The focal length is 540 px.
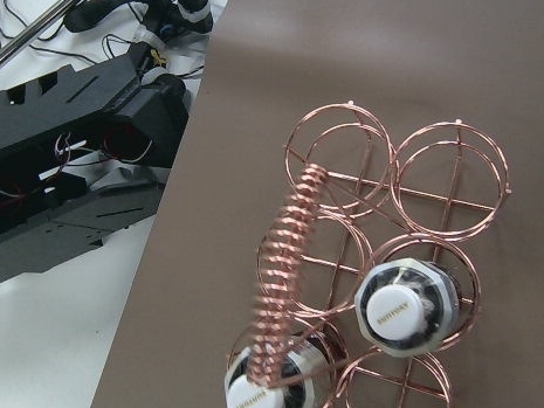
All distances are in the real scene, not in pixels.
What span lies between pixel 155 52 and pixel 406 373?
0.499 meters

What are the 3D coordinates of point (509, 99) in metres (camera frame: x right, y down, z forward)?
(0.224, -0.098, 0.497)

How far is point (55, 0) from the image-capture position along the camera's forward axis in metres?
0.817

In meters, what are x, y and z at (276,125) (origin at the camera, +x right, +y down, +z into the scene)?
(0.005, -0.082, 0.566)

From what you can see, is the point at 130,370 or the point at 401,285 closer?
the point at 401,285

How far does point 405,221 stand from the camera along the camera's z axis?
0.507m

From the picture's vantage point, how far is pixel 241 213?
0.563 meters

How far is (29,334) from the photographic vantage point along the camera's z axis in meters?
0.736

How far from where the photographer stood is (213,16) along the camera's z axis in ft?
2.369

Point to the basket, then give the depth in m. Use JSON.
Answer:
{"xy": [450, 161], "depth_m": 0.506}

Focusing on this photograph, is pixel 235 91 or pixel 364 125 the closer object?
pixel 364 125

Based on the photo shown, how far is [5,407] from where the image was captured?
0.730 metres

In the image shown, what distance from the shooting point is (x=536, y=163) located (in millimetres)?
482

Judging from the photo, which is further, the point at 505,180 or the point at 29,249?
the point at 29,249

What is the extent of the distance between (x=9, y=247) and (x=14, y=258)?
4.8 centimetres

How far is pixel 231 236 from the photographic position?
56.2cm

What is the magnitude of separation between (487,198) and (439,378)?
0.553 ft

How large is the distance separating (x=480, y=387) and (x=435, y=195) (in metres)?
0.175
